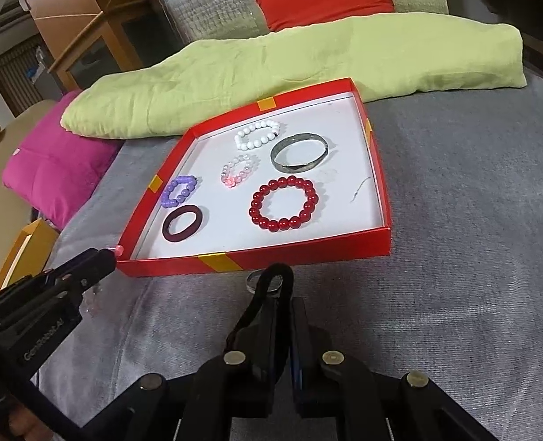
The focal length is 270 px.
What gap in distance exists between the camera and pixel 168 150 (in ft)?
1.491

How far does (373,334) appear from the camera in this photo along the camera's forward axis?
0.143m

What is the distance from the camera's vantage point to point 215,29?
832mm

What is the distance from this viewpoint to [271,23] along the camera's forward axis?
2.411ft

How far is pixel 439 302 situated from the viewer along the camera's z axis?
0.138m

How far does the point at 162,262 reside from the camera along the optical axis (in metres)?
0.222

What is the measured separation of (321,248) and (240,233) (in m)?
0.085

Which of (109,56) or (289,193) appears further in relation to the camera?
(109,56)

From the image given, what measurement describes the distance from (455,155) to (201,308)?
0.879 feet

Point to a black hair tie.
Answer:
(271, 280)

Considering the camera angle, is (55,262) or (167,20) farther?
(167,20)

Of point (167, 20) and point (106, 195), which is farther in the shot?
point (167, 20)

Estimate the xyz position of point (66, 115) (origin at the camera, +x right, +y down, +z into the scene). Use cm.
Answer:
(-47.7, -25.0, 46.2)

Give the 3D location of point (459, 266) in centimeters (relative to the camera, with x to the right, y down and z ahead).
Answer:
(12.4, 2.9, 14.7)

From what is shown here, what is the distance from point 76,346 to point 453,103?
547 mm

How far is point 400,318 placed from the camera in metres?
0.142

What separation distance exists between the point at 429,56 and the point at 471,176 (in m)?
0.211

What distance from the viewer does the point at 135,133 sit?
45.2cm
